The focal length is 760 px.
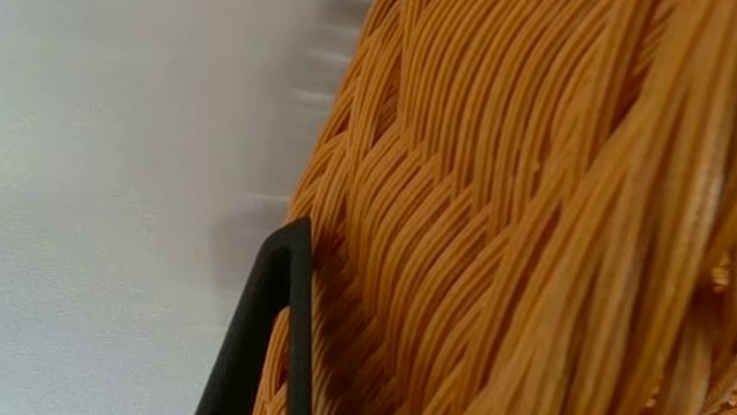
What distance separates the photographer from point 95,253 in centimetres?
15.1

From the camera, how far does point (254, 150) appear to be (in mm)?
154

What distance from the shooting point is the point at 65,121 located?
0.442ft

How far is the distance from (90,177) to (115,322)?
0.04m

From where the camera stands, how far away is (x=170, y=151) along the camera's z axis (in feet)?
0.48

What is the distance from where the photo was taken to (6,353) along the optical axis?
0.15 meters

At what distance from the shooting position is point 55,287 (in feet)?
0.49

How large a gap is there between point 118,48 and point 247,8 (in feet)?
0.08

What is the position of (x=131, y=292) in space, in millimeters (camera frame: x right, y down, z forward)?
(-51, 18, 159)

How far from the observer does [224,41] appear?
0.14 m

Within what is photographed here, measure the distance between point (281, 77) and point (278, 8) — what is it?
13 mm

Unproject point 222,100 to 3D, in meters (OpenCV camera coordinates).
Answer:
(-0.028, -0.020, 0.146)

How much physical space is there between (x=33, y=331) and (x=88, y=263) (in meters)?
0.02

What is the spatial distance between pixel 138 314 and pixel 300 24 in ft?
0.23

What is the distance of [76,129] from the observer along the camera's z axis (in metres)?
0.14

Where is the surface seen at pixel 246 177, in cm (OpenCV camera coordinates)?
(-2.6, -0.6, 15.7)

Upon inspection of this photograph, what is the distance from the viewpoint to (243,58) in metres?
0.14

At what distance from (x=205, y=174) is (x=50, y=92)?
0.111ft
